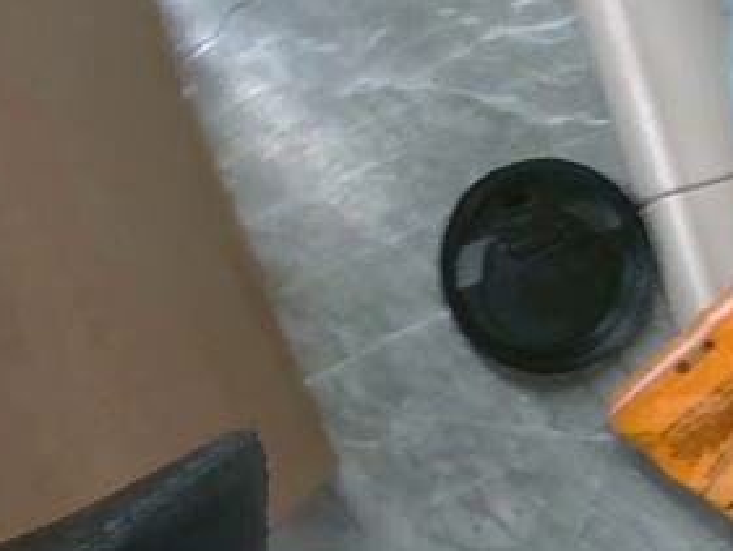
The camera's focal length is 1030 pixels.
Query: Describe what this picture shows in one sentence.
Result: A round, glossy black lid-like object sits on a grey marbled surface, with a flat brown surface to the left, an orange packet at the right edge and a dark gripper finger at the bottom left.
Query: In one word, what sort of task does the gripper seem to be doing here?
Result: Unclear
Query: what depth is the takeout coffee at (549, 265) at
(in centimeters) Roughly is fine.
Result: about 44 centimeters
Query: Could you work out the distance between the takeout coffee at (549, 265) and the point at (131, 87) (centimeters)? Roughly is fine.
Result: about 18 centimeters
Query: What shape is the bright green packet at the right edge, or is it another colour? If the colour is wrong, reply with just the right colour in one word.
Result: Orange
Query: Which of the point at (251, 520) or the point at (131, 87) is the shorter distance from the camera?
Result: the point at (251, 520)
